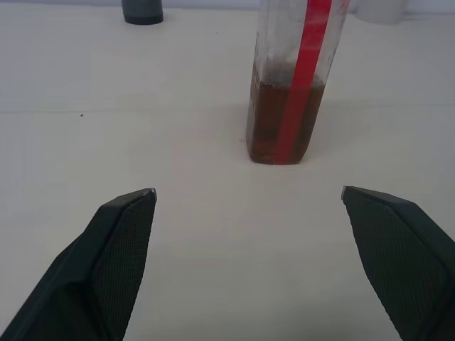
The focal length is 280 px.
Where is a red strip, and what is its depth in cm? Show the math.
Location: (303, 62)
Edges: (292, 79), (310, 83)
Size in pixels = √((310 - 292)² + (83 - 79)²) = 18 px
Physical size ≈ 1.1 cm
Depth = focal length × physical size / size in pixels = 280 × 1.1 / 18 = 17.1 cm
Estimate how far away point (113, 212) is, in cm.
7.4
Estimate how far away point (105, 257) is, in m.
0.062
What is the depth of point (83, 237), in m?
0.065
